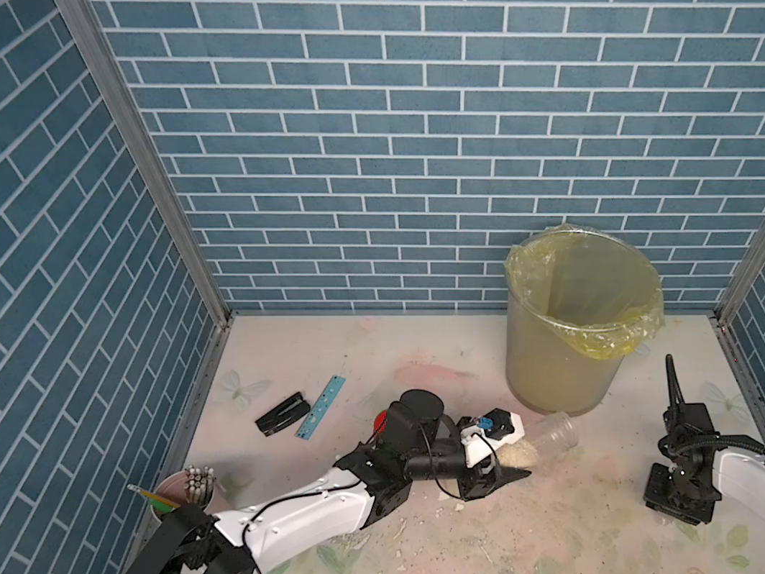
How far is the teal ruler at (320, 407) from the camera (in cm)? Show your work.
Physical span: about 15.5 cm
Opposite edges: (301, 439), (339, 375)
Span in the image = sqrt((339 - 301)^2 + (439 - 375)^2) = 74 px
Focal length: about 530 px
Distance from the camera = focal length * physical span / span in the image = 530 * 15.5 / 74 = 111.0 cm
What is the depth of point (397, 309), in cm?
127.5
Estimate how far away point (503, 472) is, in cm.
71.1
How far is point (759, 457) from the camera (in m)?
0.620
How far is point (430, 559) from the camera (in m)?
0.876
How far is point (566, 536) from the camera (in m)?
0.904
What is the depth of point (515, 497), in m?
0.948
